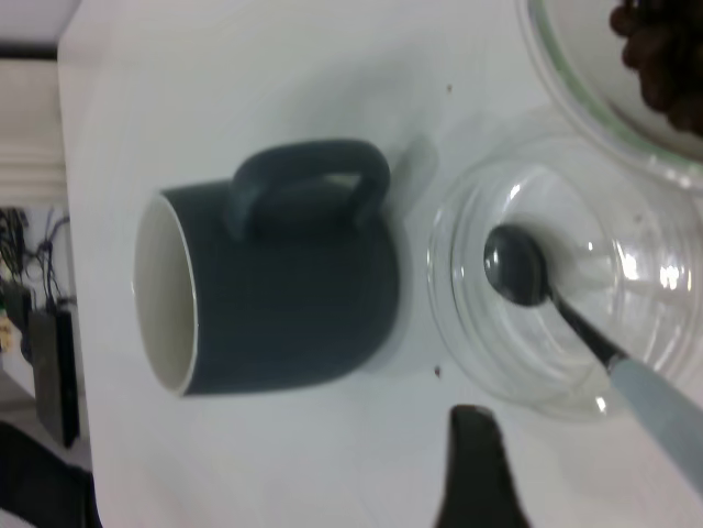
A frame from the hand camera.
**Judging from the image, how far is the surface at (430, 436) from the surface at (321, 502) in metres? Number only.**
0.107

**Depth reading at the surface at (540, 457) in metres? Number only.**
0.225

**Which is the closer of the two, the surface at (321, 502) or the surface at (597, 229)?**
surface at (597, 229)

